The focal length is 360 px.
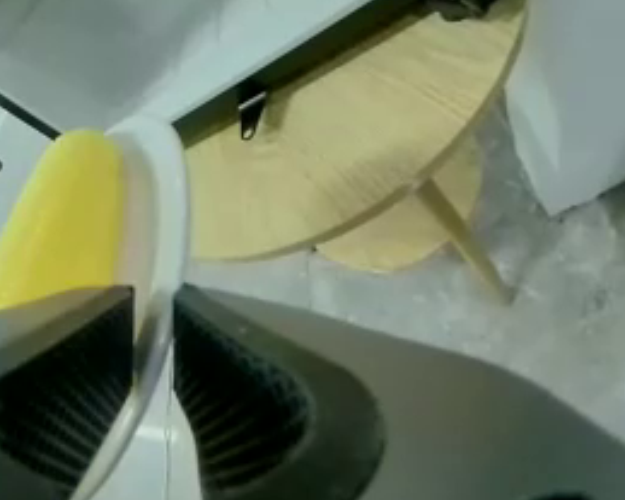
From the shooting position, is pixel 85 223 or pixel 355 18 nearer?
pixel 85 223

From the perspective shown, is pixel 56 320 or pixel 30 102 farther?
pixel 30 102

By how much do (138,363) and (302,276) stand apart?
98.5cm

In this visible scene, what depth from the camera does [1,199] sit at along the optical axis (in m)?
1.87

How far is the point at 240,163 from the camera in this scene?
32.8 cm

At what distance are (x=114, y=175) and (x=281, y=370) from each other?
97mm

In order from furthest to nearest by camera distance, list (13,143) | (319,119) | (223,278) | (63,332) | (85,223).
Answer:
1. (13,143)
2. (223,278)
3. (319,119)
4. (85,223)
5. (63,332)

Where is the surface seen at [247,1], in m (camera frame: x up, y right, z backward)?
(0.250, -0.051, -0.316)

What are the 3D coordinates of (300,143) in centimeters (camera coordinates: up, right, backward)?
(8.6, -0.7, -30.1)

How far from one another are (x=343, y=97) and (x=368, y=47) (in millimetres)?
52

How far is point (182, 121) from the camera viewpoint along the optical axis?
0.33 meters

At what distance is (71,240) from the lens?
11.3 centimetres

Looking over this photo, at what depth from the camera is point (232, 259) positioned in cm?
30.1

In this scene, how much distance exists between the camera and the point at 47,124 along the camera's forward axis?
0.975ft

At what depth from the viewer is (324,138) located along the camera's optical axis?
11.40 inches

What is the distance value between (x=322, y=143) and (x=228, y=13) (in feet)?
0.63

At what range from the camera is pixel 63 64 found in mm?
312

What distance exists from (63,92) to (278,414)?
1.317 ft

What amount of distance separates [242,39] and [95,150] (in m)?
0.24

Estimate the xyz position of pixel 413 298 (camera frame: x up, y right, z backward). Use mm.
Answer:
(-116, 237, -946)

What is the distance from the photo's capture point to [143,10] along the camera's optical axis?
1.235ft

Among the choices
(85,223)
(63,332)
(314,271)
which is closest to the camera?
(63,332)

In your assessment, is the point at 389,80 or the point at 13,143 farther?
the point at 13,143
